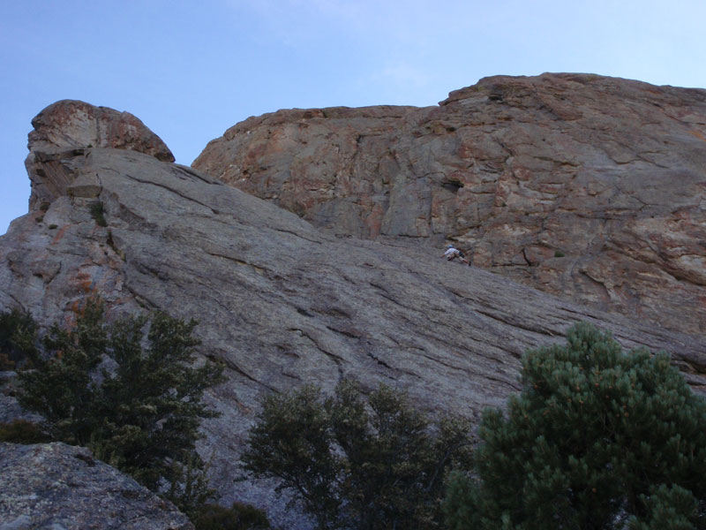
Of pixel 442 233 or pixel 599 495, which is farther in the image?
pixel 442 233

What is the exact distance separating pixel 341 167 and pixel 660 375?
3426 centimetres

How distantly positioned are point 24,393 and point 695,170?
31934 mm

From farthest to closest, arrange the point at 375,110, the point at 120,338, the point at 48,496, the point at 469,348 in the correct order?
the point at 375,110 > the point at 469,348 > the point at 120,338 > the point at 48,496

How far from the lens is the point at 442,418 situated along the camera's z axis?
13.3 meters

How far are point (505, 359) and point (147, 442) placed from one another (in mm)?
10882

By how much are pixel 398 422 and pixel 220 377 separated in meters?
3.90

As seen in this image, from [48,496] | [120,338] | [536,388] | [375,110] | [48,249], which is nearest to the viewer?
[48,496]

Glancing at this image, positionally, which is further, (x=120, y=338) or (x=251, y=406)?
(x=251, y=406)

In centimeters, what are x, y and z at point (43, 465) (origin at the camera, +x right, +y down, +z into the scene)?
(-459, 298, 951)

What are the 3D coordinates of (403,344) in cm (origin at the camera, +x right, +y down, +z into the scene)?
(150, 236, 1897)

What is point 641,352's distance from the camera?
34.7 feet

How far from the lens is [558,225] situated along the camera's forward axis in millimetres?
32500

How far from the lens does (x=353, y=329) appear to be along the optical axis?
19672 millimetres

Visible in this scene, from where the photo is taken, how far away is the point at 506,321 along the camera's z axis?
21406mm

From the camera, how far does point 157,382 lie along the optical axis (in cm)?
1279

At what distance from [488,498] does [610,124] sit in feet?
109

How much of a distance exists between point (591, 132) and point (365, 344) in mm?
25101

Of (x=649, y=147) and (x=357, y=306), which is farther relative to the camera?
(x=649, y=147)

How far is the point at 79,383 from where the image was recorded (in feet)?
41.2

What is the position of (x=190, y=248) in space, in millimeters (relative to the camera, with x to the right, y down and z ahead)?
(-5924, -594, 23328)

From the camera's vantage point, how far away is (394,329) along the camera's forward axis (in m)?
19.8

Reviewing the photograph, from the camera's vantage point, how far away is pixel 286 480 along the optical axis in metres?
12.5
